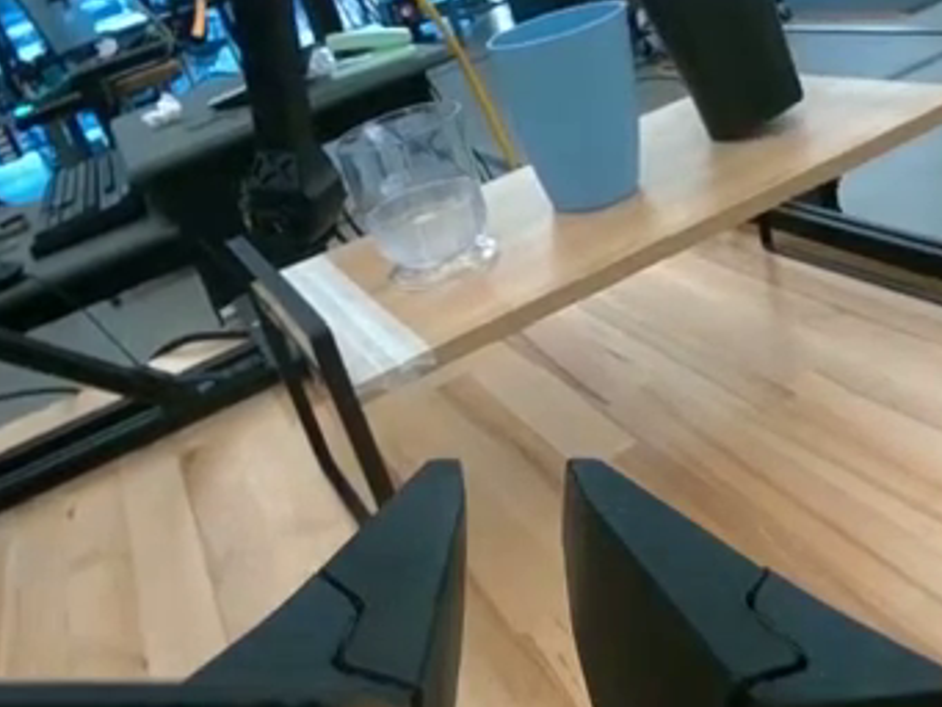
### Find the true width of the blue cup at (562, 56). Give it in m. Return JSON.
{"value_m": 0.072}

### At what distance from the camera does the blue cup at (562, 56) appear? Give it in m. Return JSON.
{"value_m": 0.475}

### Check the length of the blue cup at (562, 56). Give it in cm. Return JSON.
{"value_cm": 11.4}

